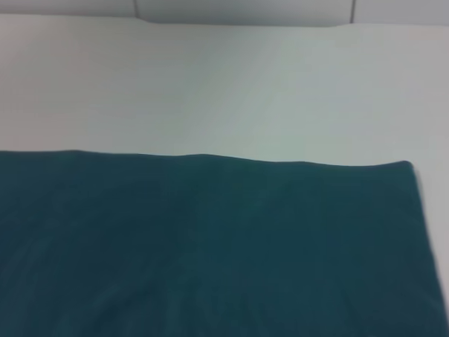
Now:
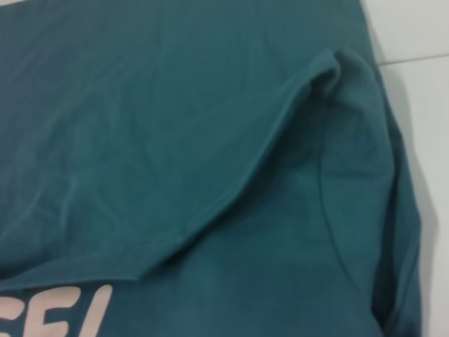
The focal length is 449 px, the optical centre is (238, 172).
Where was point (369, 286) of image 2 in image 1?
out of view
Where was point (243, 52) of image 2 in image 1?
[317, 283]
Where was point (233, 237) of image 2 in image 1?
out of view
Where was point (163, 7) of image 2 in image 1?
[239, 204]
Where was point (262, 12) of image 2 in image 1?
[338, 245]
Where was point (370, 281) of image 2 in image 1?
out of view
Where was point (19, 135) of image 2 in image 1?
[66, 300]
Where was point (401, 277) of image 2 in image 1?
out of view
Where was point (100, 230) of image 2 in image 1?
out of view
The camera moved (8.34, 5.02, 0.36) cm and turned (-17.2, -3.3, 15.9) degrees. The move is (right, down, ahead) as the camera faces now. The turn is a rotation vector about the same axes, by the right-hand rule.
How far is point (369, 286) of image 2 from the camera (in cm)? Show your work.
Match in image 1: out of view, so can't triangulate
Estimated depth ≈ 21.9 cm
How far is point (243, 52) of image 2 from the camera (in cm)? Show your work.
Match in image 1: (317, 283)
Lens distortion: small
Without the rotation = (317, 283) rotated by (17.2, 3.3, -15.9) degrees = (351, 119)
Disparity in x = 351 − 243 = 108 px
Pixels from centre = 351 − 238 = 113 px
Depth = (focal length × move right − pixels from centre × move ahead) / disparity = (449 × 8.34 − 113 × 0.36) / 108 = (3744.66 − 40.68) / 108 = 3703.98 / 108 = 34.3 cm
